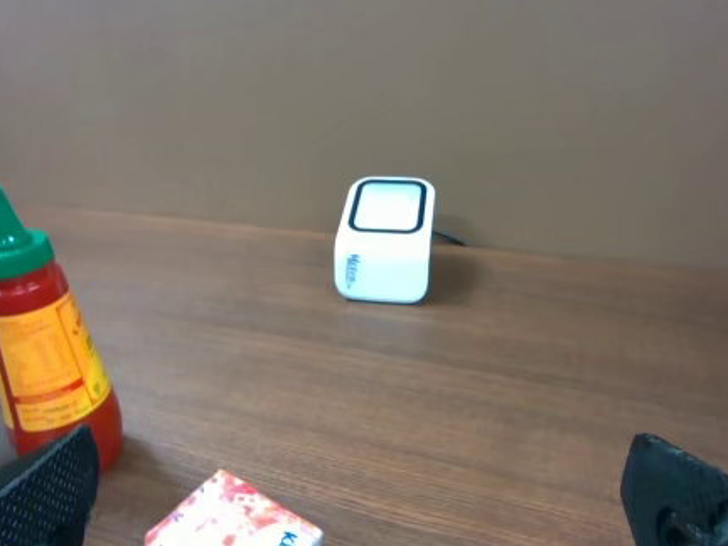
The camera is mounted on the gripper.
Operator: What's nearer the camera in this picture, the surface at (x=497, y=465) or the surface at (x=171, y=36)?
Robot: The surface at (x=497, y=465).
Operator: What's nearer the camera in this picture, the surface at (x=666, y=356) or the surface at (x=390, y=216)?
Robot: The surface at (x=666, y=356).
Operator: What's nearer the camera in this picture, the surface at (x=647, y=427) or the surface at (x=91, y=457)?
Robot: The surface at (x=91, y=457).
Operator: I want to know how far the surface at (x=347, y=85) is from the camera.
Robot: ~600 mm.
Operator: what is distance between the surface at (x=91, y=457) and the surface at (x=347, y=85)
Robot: ~561 mm.
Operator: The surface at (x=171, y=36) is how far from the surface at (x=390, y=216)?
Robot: ~355 mm.
